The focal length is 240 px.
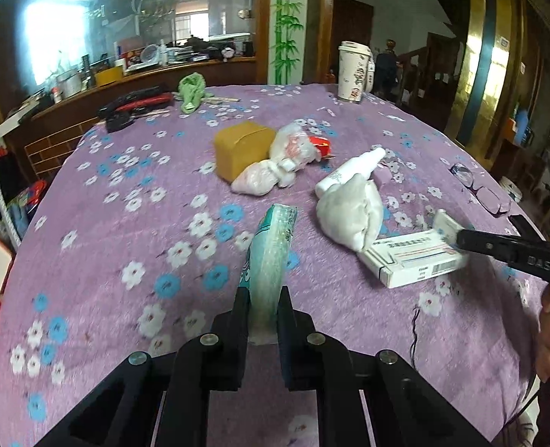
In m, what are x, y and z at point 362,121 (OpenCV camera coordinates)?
(0.203, -0.235, 0.475)

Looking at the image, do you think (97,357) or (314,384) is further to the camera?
(97,357)

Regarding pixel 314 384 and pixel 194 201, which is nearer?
pixel 314 384

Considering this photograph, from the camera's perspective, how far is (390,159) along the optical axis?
0.339 meters

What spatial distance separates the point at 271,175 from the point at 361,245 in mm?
117

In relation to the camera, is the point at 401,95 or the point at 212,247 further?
the point at 401,95

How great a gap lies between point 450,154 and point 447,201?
0.761 feet

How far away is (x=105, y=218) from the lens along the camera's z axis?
21.3cm

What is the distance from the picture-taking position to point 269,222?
0.436ft

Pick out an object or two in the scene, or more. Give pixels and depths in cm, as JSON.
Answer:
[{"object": "teal tissue pack", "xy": [270, 254], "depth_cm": 12.3}, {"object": "box", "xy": [413, 259], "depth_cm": 16.7}, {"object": "white crumpled wad", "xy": [352, 216], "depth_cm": 18.0}, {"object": "purple flowered tablecloth", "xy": [111, 227], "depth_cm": 20.5}]

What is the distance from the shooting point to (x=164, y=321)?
14.6 cm

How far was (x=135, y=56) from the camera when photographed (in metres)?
0.602

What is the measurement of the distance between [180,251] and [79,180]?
0.807ft

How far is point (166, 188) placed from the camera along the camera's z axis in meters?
0.255

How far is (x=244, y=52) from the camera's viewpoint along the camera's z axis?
0.719m

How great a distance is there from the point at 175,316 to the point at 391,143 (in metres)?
0.443

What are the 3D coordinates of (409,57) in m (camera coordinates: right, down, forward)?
(1.707, -2.084, 2.005)

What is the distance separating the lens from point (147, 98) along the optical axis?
45.3 centimetres
